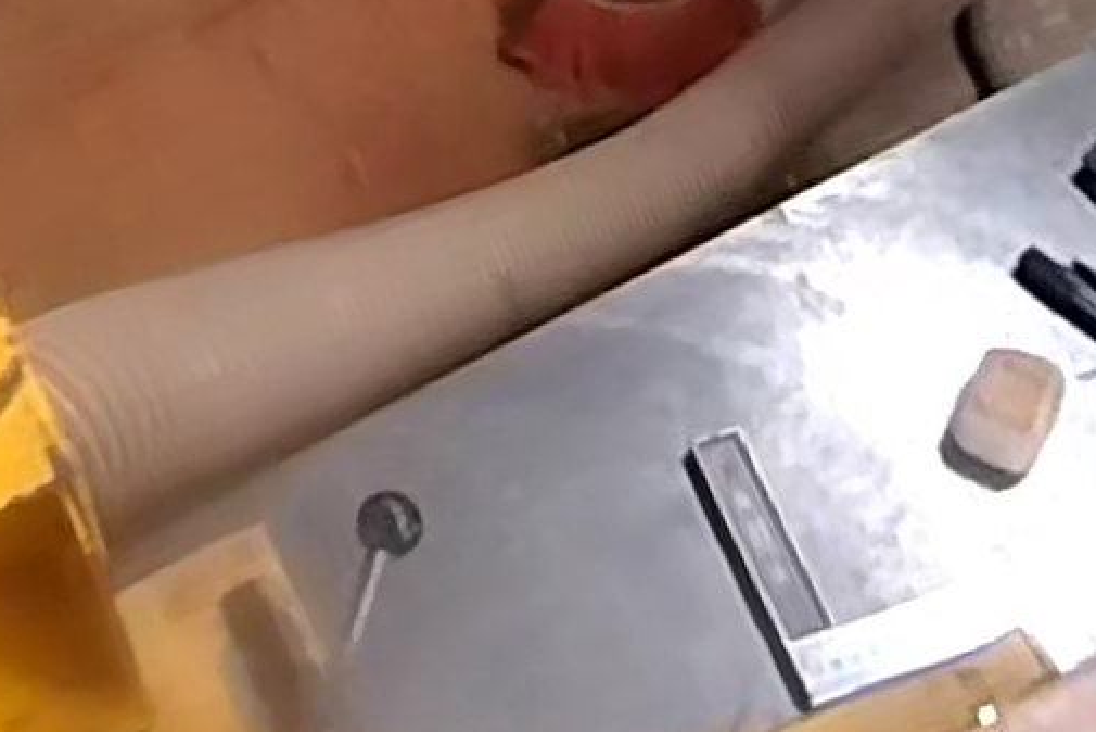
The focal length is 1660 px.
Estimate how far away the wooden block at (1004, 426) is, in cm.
86.0
